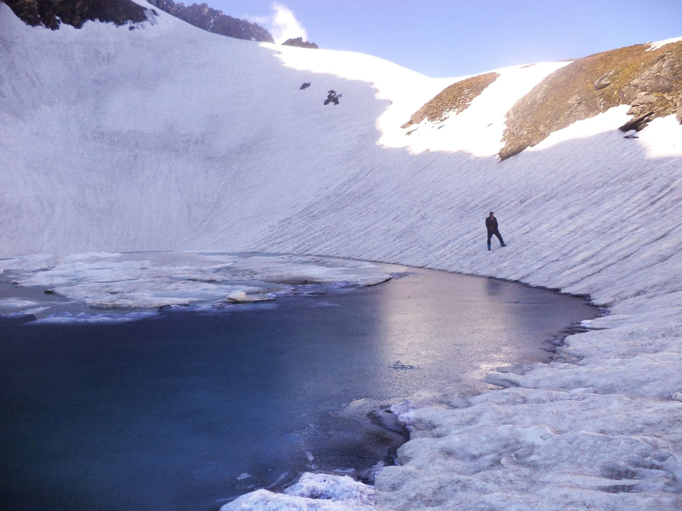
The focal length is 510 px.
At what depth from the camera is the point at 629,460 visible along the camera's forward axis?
3.29 metres

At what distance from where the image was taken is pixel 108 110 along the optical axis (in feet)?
124

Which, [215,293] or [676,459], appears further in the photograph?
[215,293]

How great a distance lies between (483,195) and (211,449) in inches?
691

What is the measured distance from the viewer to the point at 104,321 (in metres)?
8.95

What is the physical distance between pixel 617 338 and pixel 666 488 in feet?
13.1

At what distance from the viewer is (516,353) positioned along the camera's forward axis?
6.65m

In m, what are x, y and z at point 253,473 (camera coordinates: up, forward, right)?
(-1.64, 3.81, -0.66)

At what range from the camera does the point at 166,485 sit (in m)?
3.64

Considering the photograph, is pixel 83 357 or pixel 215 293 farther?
pixel 215 293

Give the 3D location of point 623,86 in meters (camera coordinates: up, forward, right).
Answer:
(6.64, 19.94, 11.08)

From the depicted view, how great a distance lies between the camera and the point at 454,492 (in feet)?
10.8

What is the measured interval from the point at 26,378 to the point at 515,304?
816 centimetres

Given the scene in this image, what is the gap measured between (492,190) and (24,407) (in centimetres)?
1790

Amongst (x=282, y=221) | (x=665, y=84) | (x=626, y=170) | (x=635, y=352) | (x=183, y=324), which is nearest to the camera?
(x=635, y=352)

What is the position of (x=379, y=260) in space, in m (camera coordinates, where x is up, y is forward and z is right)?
(-0.18, 18.88, 1.43)

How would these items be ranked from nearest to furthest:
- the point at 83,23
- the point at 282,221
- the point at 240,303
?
the point at 240,303 → the point at 282,221 → the point at 83,23

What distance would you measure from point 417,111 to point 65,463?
30336 mm

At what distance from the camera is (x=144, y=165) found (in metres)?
34.8

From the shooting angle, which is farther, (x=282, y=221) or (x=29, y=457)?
(x=282, y=221)

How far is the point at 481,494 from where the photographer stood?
3191 millimetres

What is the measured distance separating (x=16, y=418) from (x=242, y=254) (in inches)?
724

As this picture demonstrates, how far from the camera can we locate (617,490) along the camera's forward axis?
2959 mm
